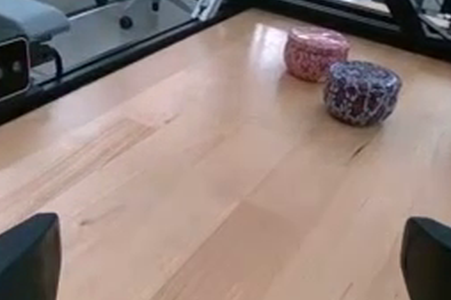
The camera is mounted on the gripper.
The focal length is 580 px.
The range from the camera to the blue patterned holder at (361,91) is 18.6 inches.
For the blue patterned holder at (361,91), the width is 2.3 inches.
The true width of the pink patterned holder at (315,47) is 2.3 inches.
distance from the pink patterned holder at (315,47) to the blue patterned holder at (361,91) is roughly 3.7 inches
